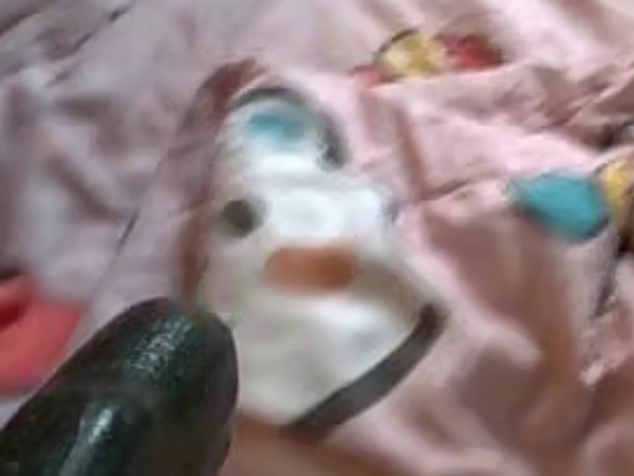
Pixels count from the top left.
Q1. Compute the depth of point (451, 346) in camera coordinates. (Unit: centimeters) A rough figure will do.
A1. 32 cm

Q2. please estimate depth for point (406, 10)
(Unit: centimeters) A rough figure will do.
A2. 63 cm

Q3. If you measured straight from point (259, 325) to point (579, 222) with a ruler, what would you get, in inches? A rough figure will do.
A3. 5 in

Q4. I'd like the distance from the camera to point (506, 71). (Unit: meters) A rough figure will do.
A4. 0.52 m

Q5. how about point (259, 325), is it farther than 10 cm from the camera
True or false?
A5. True

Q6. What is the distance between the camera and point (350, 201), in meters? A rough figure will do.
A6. 0.37 m

